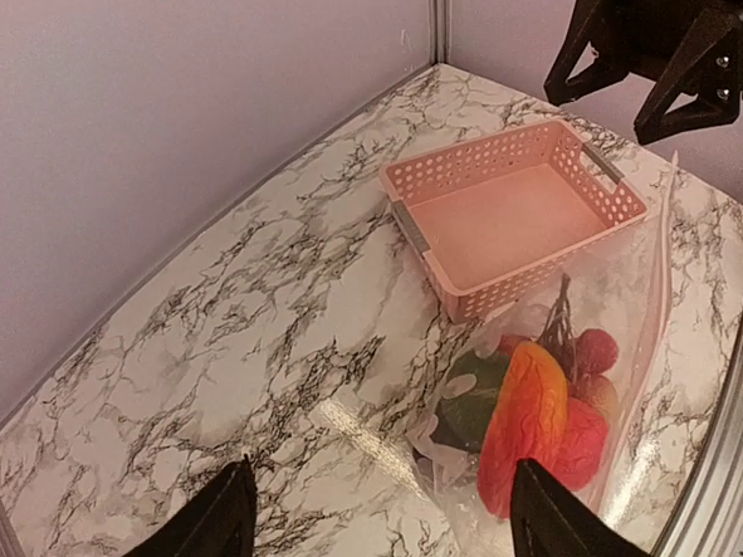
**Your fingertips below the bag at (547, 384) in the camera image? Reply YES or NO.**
YES.

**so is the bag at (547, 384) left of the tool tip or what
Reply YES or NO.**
NO

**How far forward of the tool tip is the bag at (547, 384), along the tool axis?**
0.121 meters in the pointing direction.

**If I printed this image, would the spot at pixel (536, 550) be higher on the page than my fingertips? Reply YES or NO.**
NO.

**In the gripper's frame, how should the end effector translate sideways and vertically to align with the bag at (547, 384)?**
It's 0.100 meters right and 0.076 meters down.

